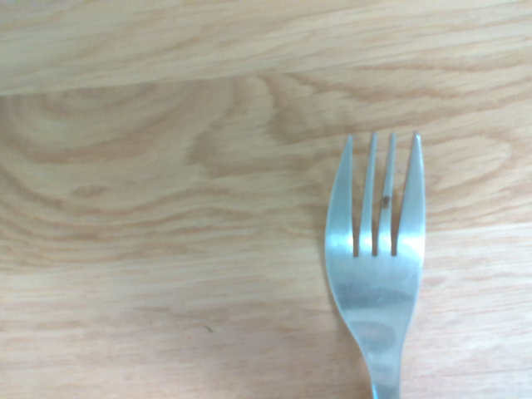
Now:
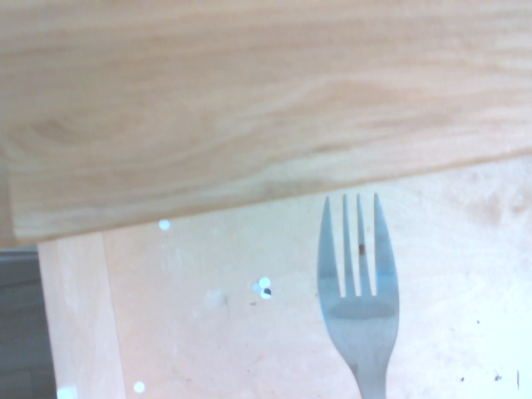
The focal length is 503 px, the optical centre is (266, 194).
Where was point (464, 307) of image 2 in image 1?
out of view
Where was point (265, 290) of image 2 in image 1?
out of view
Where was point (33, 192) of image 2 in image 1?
out of view
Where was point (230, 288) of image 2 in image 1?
out of view
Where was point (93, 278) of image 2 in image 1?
out of view
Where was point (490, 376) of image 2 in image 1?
out of view
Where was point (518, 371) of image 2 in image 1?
out of view
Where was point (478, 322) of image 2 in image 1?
out of view
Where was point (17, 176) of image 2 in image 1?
out of view
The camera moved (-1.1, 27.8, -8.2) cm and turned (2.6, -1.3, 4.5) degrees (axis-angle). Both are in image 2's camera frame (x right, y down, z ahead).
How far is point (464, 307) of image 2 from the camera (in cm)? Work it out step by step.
Same point in image 1: out of view, so can't triangulate
Depth by eye ≈ 39.1 cm
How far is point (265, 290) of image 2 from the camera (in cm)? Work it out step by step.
Same point in image 1: out of view, so can't triangulate
Depth by eye ≈ 39.0 cm
